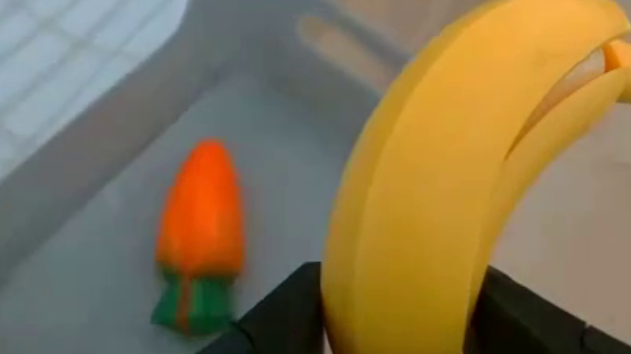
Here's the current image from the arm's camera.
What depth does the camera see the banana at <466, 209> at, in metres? Close to 0.078 metres.
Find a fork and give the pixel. I can't find the fork in this picture.
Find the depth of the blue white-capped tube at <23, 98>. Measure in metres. I don't see any blue white-capped tube in this image.
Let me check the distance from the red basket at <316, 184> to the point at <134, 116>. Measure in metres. No red basket in view, so I can't say.
